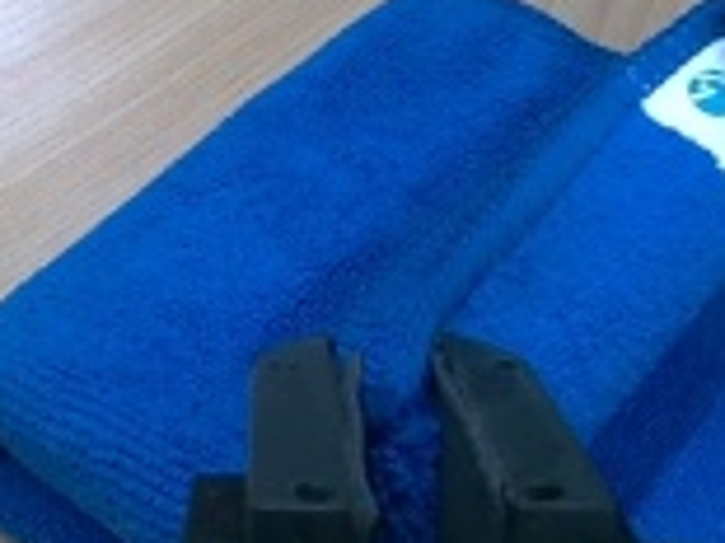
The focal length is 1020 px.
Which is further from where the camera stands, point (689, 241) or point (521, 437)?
point (689, 241)

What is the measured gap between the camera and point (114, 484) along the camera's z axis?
0.14 meters

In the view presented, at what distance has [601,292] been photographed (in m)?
0.12

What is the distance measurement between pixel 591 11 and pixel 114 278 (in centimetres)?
16.2

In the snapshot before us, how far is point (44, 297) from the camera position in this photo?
165mm

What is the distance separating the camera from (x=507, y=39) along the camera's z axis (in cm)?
22.1

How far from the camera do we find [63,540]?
0.15m

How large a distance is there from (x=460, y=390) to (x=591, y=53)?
15.0 cm

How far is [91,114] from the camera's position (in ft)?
0.76

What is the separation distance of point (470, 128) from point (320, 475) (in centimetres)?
13.7

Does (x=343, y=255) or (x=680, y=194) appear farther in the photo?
(x=343, y=255)

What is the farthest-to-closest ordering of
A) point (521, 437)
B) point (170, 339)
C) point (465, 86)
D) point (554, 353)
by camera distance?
point (465, 86)
point (170, 339)
point (554, 353)
point (521, 437)

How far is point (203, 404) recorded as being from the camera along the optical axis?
15.1cm

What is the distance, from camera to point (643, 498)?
0.17 m

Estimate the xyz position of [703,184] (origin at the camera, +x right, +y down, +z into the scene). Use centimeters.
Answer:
(4.9, -1.2, 15.5)

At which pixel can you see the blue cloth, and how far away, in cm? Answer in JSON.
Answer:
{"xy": [502, 250], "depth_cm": 11.4}

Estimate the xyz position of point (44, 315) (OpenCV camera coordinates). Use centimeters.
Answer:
(-5.2, 0.7, 16.1)
